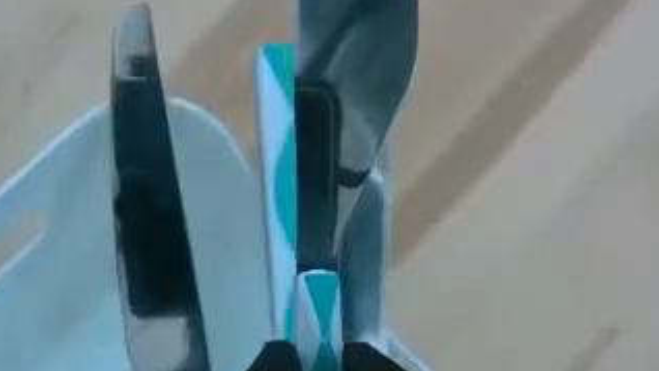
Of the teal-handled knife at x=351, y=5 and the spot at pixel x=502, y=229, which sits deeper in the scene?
The spot at pixel x=502, y=229

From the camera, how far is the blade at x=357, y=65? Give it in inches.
Approx. 4.2 inches

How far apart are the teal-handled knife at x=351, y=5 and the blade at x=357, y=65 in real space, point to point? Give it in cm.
Approx. 0.9 centimetres

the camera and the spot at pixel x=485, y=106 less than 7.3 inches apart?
No

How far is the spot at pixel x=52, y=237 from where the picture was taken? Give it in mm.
Approx. 213 millimetres

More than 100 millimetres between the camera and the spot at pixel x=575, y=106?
Yes

